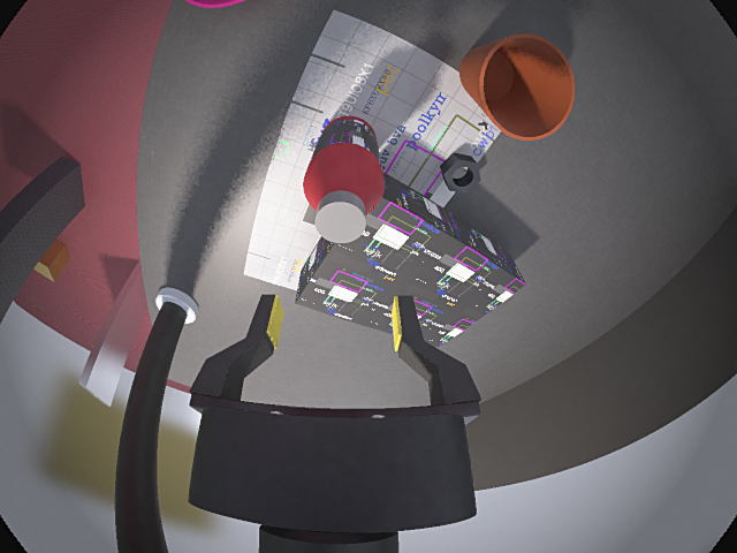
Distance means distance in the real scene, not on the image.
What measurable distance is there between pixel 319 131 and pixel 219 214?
17.1 centimetres

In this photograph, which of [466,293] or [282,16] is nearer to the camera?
[282,16]

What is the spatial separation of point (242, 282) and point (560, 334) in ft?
2.471

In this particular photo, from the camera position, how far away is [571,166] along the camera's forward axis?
266mm

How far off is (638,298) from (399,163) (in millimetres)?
801

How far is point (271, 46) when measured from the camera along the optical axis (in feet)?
0.581

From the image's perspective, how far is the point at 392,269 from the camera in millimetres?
307

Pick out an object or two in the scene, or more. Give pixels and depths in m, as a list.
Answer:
- cup [521,84]: 0.189 m
- box [410,264]: 0.302 m
- bottle [344,179]: 0.161 m
- nut [464,180]: 0.282 m

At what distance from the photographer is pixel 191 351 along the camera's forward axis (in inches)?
23.50

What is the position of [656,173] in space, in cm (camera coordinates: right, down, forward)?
(47.9, -17.1, 24.5)

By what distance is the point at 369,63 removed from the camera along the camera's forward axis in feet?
0.650

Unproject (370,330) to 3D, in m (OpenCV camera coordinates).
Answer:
(0.003, 0.102, 0.515)

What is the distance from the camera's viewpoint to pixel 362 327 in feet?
1.667

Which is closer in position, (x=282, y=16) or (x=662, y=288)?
(x=282, y=16)

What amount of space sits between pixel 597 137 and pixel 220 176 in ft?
1.550

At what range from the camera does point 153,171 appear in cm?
25.2

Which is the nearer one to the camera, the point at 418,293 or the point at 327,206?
the point at 327,206

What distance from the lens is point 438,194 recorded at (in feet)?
1.003
